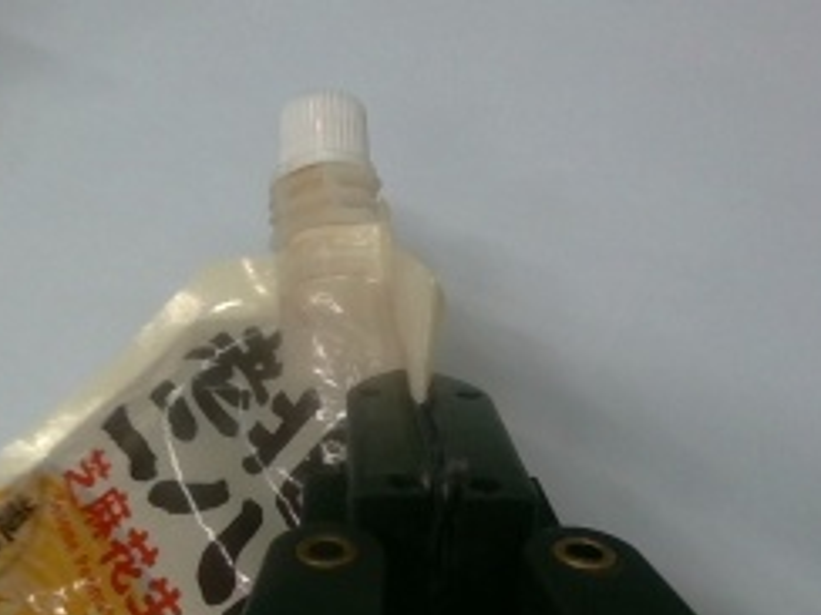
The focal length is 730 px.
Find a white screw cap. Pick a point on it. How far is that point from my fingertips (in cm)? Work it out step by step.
Where the fingertips would meet: pixel (396, 445), depth ≈ 11.2 cm
White screw cap: pixel (321, 119), depth ≈ 12.8 cm
Forward = object depth - fingertip depth = 12.8 - 11.2 = 1.6 cm
Right of the fingertips ≈ -1.2 cm
Down from the fingertips ≈ -5.6 cm
Total distance = √(forward² + right² + down²) = √(1.6² + (-1.2)² + (-5.6)²) = 5.9 cm
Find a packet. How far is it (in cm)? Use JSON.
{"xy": [99, 542], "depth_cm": 10.5}
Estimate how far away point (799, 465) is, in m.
0.144
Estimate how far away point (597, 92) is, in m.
0.202
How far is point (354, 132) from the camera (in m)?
0.130
